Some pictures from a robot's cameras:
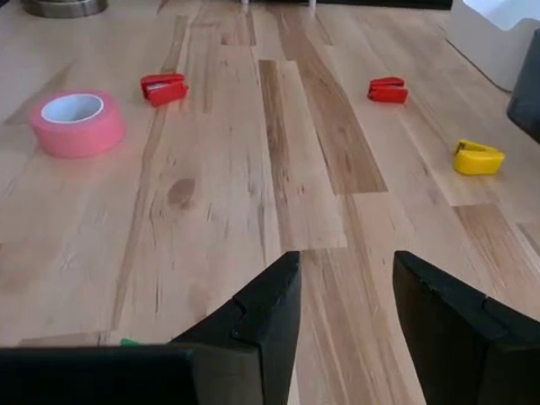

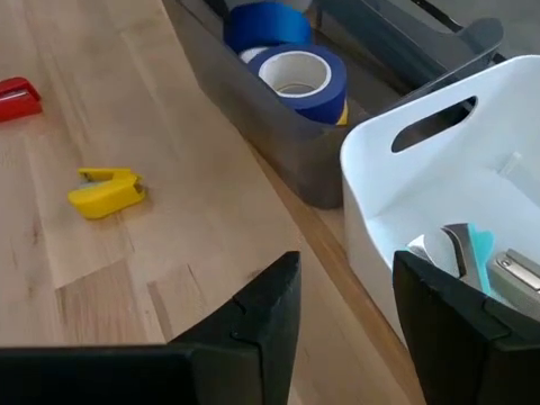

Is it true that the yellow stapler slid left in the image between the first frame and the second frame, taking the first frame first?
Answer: yes
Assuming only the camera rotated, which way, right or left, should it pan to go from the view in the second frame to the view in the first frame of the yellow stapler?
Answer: left
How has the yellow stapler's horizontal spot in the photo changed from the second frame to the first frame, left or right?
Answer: right
